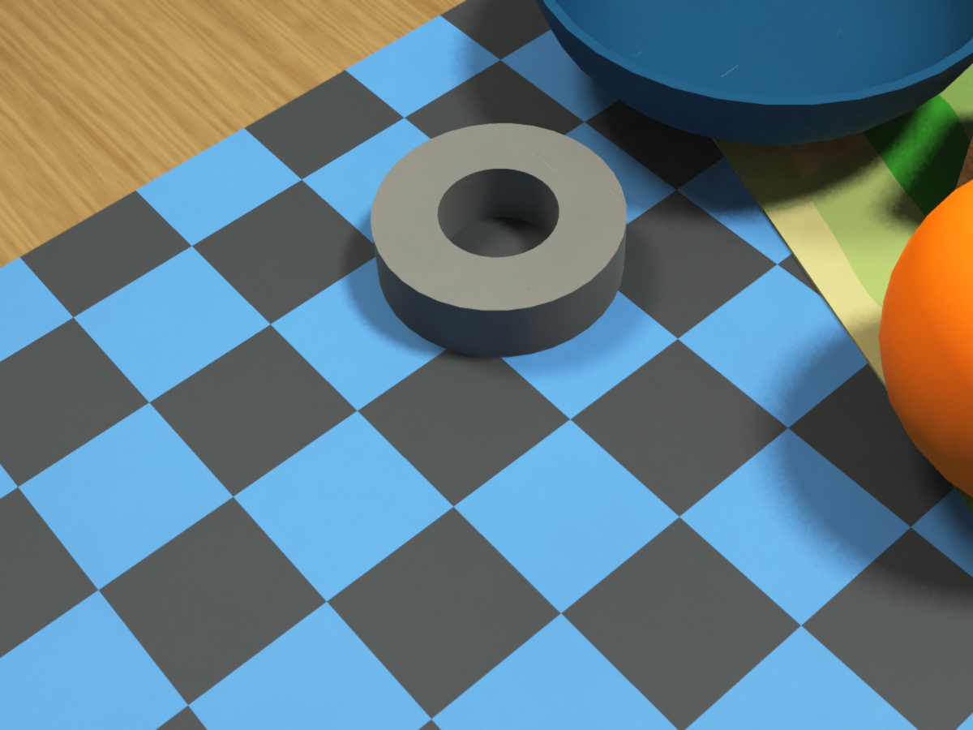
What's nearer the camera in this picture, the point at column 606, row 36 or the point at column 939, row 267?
It's the point at column 939, row 267.
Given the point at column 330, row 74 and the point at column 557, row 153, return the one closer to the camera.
The point at column 557, row 153 is nearer.
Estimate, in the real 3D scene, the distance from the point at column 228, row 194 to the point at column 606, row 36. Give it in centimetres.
Close to 12.3 cm.
